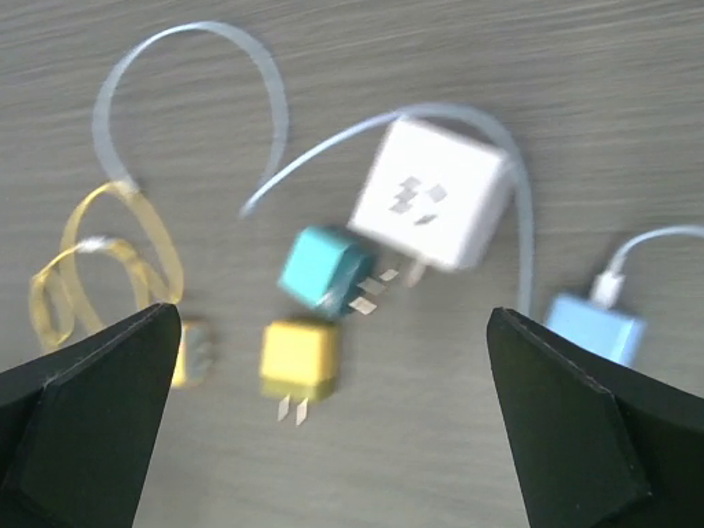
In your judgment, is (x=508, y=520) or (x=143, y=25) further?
(x=143, y=25)

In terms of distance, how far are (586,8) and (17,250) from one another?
0.478 m

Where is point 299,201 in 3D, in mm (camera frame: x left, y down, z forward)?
(35, -41, 352)

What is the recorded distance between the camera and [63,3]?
43.9 cm

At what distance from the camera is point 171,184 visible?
0.395 meters

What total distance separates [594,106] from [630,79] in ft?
0.068

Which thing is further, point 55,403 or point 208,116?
point 208,116

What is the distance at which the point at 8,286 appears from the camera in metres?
0.474

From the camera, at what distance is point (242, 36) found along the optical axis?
36.6 cm

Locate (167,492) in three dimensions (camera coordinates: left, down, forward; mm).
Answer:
(140, 173, 405)

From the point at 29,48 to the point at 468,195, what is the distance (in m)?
0.427

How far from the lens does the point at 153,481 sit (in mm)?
411

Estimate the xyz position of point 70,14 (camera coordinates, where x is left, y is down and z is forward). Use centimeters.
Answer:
(23.5, -20.8, 43.6)

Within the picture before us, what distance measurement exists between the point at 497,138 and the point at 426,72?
5.8 cm

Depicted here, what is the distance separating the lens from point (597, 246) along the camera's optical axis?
0.920ft

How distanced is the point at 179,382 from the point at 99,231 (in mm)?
148

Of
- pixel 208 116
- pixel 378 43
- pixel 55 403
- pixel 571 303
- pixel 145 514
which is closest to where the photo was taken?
pixel 55 403

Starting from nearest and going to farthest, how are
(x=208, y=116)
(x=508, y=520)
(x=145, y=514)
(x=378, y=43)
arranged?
1. (x=508, y=520)
2. (x=378, y=43)
3. (x=208, y=116)
4. (x=145, y=514)

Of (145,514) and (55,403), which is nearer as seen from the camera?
(55,403)

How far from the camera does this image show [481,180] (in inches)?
9.69

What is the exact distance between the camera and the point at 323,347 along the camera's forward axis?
325mm

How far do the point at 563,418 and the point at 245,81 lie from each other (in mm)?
327

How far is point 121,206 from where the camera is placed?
1.365ft
